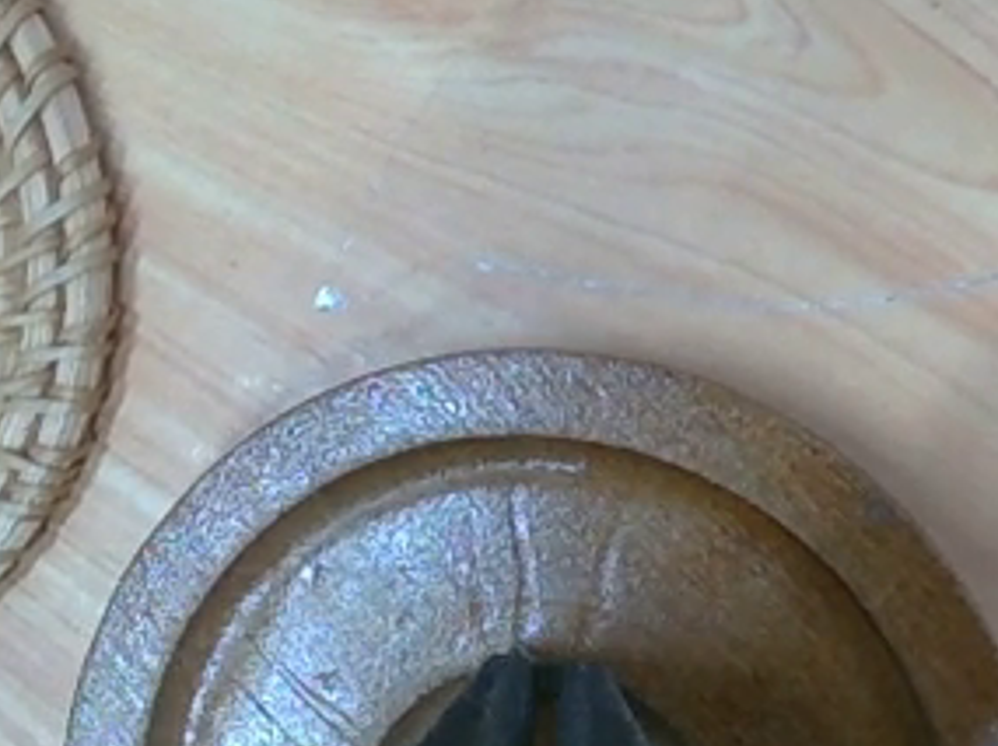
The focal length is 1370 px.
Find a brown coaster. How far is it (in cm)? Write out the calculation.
Pixel: (453, 509)
Edge pixels: (96, 637), (989, 637)
Span in the image = 989 - 96 = 893 px
Physical span ≈ 10.0 cm
Distance from the camera = focal length * physical span / span in the image = 1370 * 10.0 / 893 = 15.3 cm
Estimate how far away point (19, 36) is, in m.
0.157
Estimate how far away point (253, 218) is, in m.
0.158
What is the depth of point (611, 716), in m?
0.124
